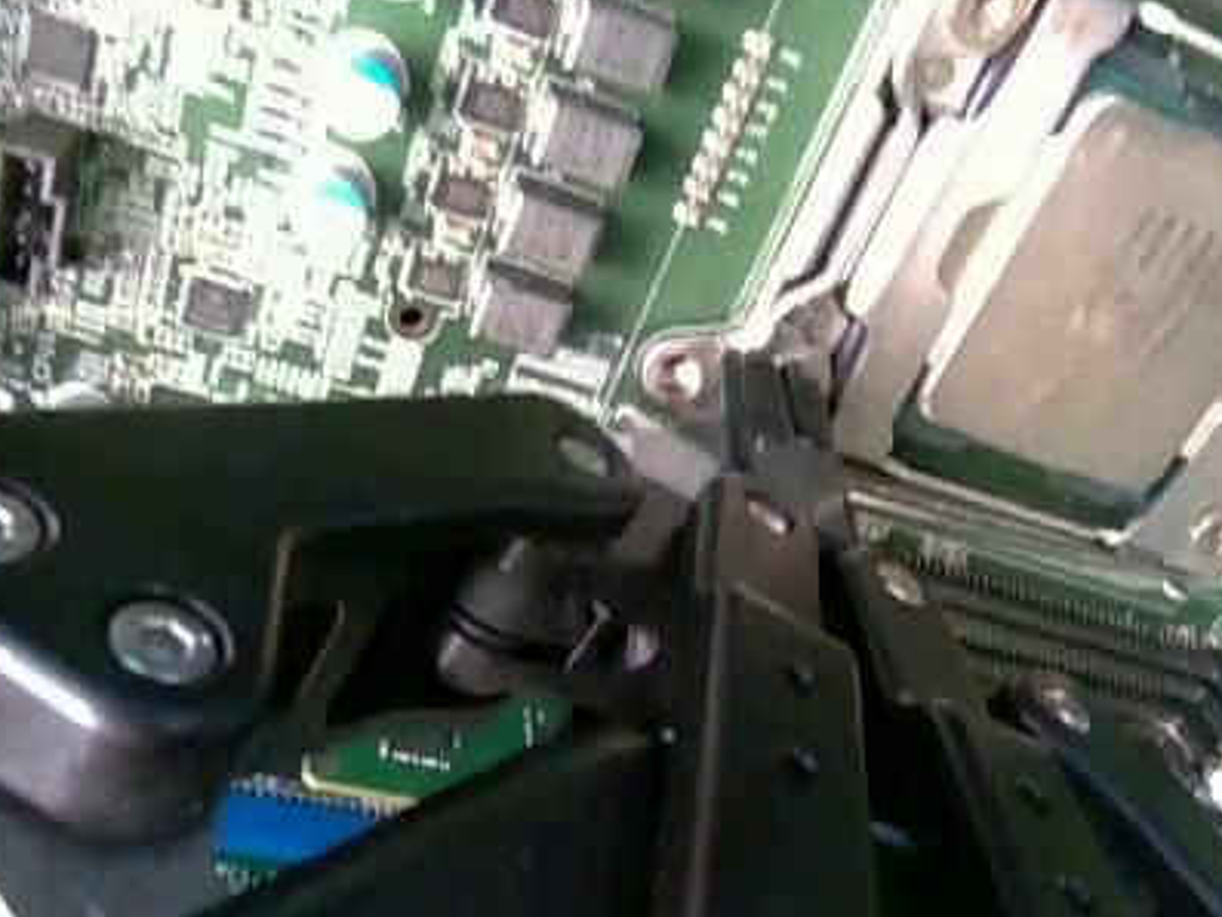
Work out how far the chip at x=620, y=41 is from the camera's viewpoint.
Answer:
0.124 m
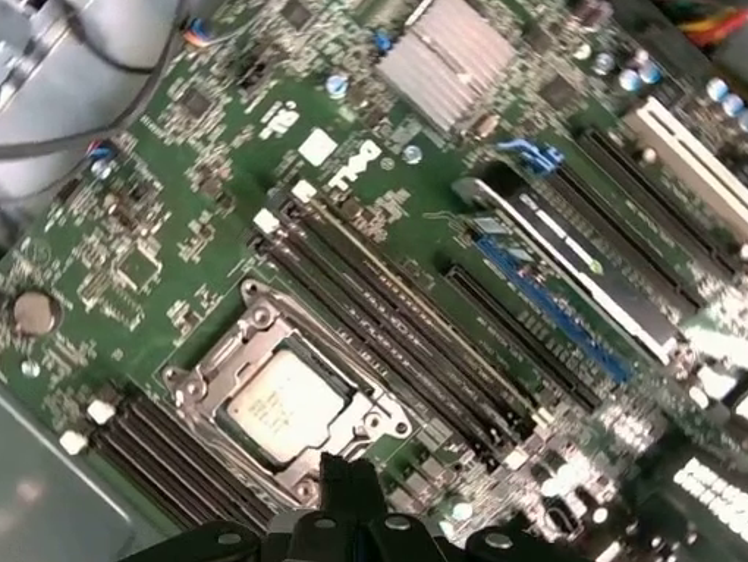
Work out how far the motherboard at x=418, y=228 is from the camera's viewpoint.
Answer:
0.265 m
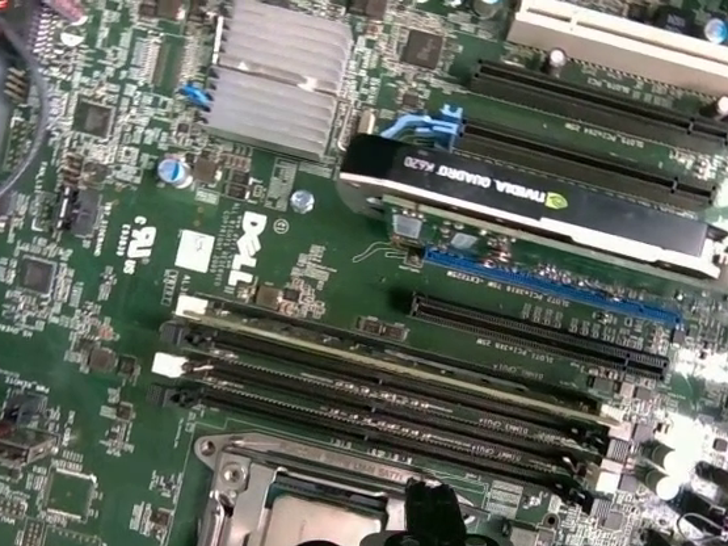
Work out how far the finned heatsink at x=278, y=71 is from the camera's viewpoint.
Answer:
0.175 m
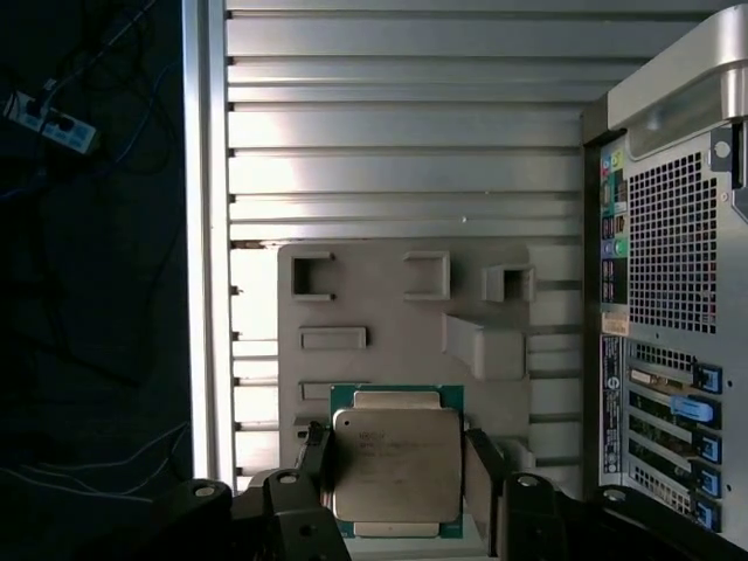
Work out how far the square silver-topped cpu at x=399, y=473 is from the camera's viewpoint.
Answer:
0.149 m
